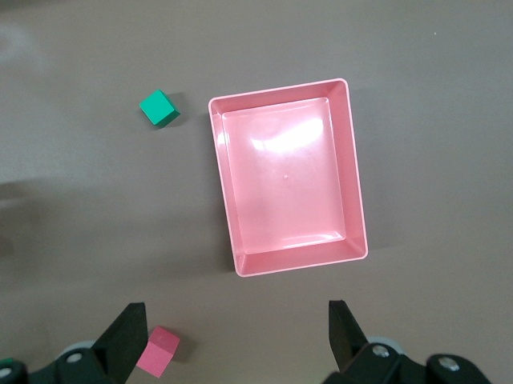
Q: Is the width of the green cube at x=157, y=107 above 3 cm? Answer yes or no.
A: Yes
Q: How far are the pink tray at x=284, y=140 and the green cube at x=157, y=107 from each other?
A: In the real scene, the pink tray at x=284, y=140 and the green cube at x=157, y=107 are separated by 25.1 cm, point to point.
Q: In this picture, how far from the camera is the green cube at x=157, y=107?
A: The green cube at x=157, y=107 is at a depth of 57.8 cm.
